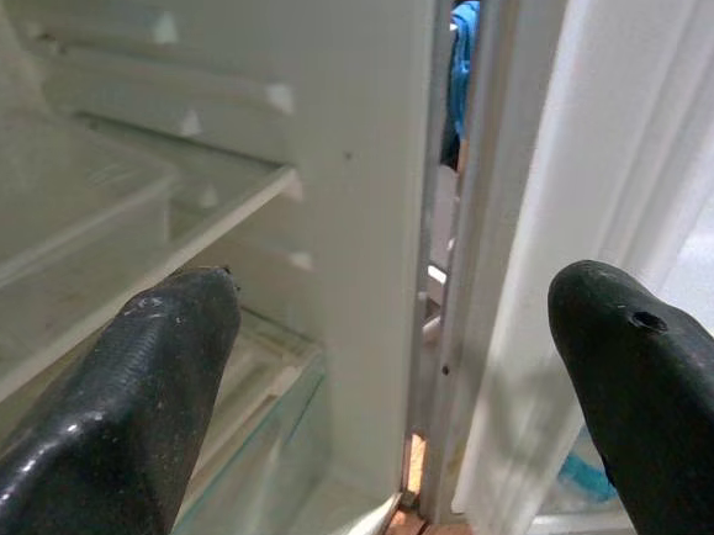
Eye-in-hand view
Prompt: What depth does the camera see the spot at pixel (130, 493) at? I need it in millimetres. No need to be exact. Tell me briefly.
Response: Roughly 62 millimeters.

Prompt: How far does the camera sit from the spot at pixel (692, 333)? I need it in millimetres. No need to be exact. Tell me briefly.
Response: Depth: 71 millimeters.

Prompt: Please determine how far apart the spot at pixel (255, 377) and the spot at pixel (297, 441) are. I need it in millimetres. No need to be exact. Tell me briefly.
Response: approx 133 millimeters

